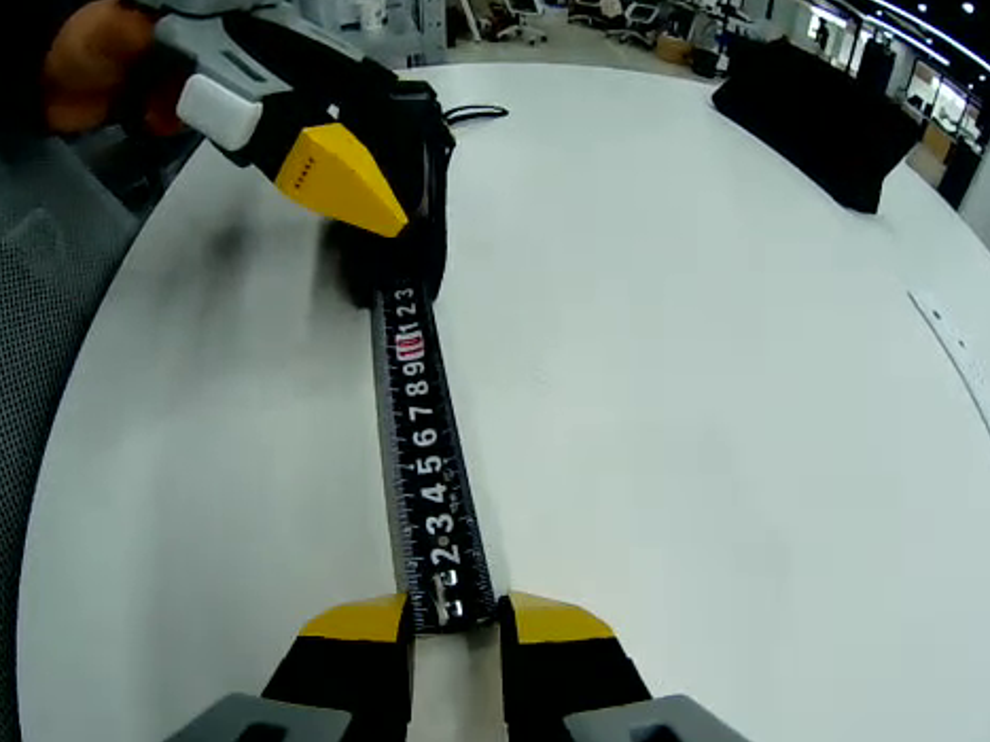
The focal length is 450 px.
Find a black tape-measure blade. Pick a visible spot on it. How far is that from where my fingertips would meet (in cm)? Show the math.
Where the fingertips would meet: pixel (455, 590), depth ≈ 12.5 cm
Black tape-measure blade: pixel (433, 520), depth ≈ 12.8 cm
Forward = object depth - fingertip depth = 12.8 - 12.5 = 0.3 cm
Right of the fingertips ≈ -0.6 cm
Down from the fingertips ≈ -2.2 cm
Total distance = √(forward² + right² + down²) = √(0.3² + (-0.6)² + (-2.2)²) = 2.3 cm
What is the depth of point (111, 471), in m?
0.154
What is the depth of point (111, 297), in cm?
22.3
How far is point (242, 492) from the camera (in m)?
0.149
